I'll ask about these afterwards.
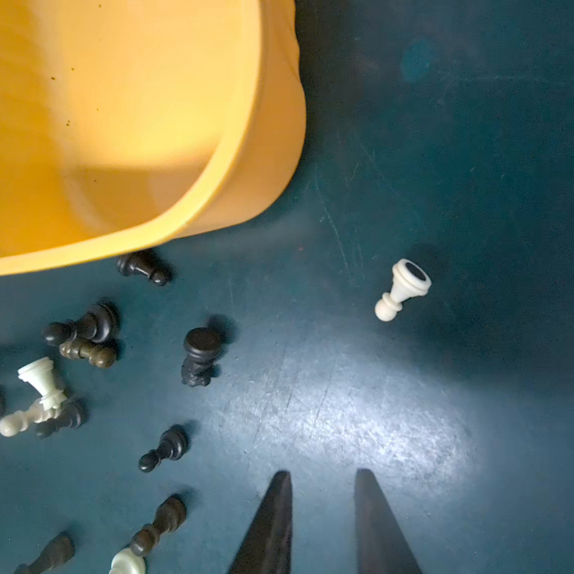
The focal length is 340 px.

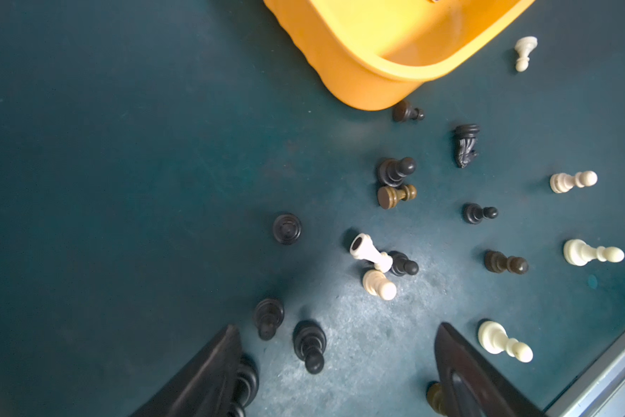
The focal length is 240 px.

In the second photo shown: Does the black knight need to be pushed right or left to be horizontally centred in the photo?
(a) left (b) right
(a) left

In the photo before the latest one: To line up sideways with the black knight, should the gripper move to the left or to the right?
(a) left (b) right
(a) left

